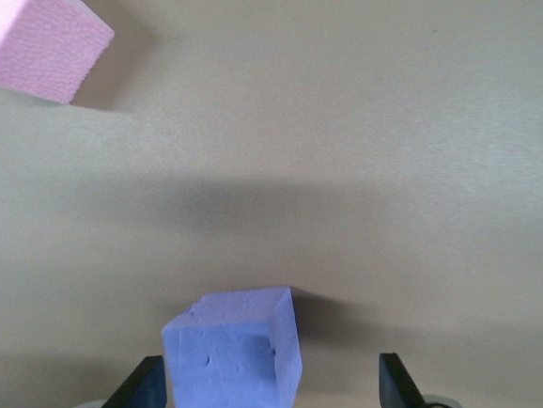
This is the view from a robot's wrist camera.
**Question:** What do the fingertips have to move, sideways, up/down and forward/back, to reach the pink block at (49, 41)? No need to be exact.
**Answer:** Left by 130 mm, up by 159 mm and forward by 61 mm.

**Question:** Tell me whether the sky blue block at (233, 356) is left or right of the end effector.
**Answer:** Left.

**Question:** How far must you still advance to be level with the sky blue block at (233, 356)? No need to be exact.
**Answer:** 21 mm.

